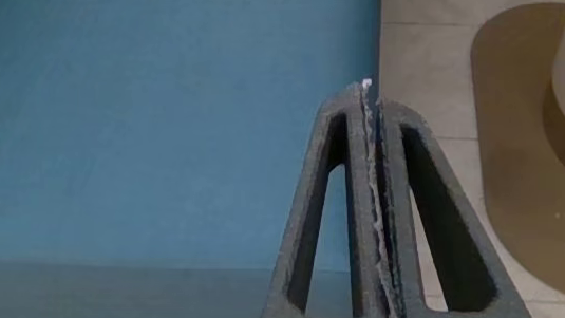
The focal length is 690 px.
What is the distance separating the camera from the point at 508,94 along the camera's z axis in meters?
1.271

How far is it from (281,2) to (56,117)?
10.92 inches

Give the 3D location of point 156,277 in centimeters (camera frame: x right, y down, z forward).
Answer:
(-10.8, 10.1, 58.9)

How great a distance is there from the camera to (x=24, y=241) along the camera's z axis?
58.9cm

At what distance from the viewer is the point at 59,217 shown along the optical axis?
60.3cm

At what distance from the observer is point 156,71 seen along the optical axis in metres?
0.717

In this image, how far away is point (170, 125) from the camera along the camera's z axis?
0.664 m

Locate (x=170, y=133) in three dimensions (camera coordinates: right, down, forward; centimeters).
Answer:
(-10.8, -2.4, 65.8)

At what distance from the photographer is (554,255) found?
3.465 feet

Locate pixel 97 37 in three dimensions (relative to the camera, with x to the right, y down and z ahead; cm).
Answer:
(-20.6, -13.4, 76.1)

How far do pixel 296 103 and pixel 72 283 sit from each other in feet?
0.872

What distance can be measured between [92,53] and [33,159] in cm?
15.0

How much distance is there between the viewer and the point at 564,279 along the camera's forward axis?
40.54 inches

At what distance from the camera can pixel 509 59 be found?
1330mm

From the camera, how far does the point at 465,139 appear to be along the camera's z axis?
1.213m

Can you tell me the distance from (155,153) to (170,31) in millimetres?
178
